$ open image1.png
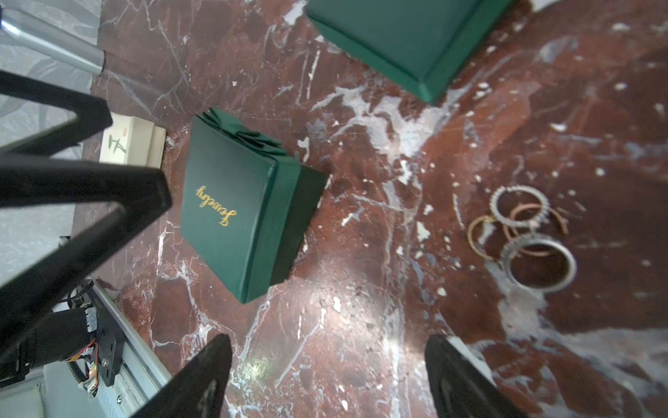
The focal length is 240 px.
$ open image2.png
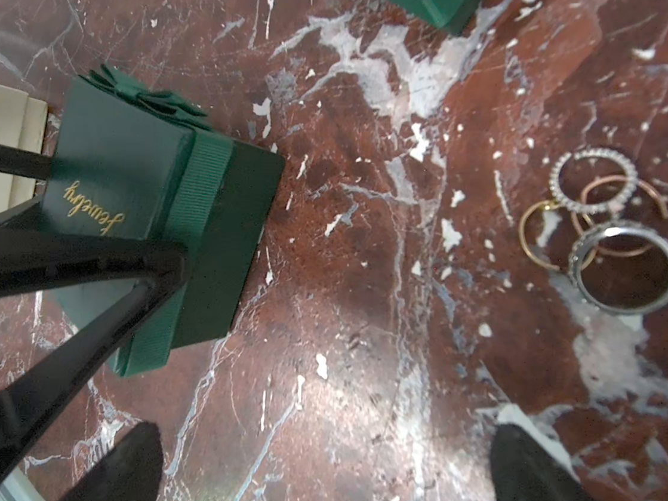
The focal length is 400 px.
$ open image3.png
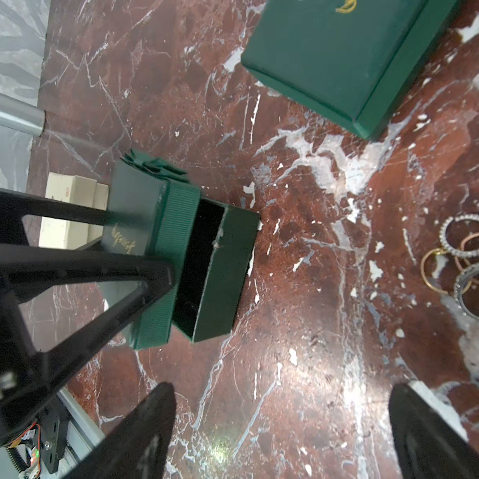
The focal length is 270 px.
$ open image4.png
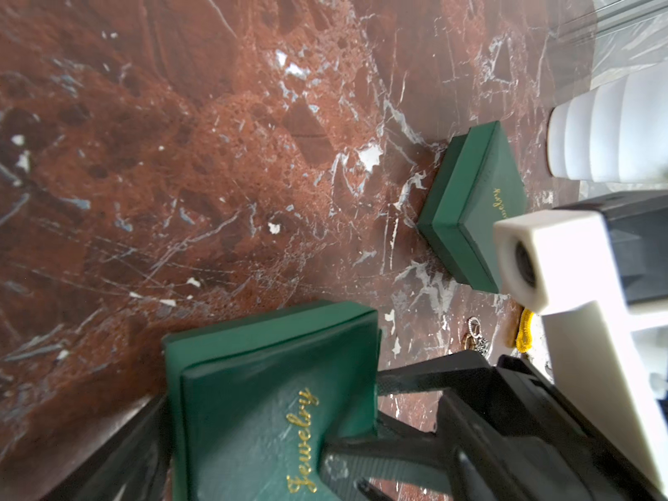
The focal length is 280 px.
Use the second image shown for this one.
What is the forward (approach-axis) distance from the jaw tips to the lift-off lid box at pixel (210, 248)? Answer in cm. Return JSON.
{"value_cm": 6.9}
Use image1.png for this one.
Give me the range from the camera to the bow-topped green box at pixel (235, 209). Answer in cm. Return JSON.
{"value_cm": 13.4}
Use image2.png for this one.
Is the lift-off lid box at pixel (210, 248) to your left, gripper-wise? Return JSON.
{"value": true}
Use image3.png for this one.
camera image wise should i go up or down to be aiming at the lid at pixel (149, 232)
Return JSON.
{"value": "up"}
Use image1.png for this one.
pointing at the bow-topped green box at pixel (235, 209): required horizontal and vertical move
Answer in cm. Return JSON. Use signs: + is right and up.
{"right_cm": -5.3, "up_cm": 2.8}
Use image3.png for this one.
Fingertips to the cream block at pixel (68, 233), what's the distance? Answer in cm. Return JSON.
{"value_cm": 29.9}
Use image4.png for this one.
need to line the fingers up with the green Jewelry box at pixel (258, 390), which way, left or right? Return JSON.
{"value": "left"}
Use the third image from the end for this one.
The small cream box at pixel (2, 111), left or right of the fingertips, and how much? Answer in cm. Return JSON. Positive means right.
{"right_cm": -22.3}
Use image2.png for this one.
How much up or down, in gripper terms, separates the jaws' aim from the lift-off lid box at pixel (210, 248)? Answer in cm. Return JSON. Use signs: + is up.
{"up_cm": 0.7}
